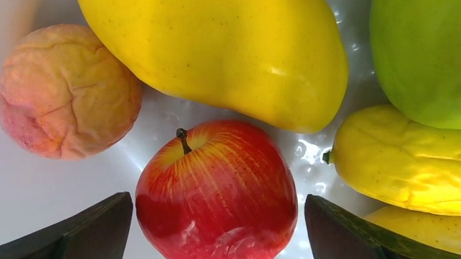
How far does the long yellow mango seen at (442,172) sit to either side of the jaws?
A) right 8.9 cm
B) left 8.9 cm
A
Can you tell how far the long yellow mango seen at (442,172) is from the camera?
A) 1.2 cm
B) 2.6 cm
C) 12.1 cm
D) 5.6 cm
C
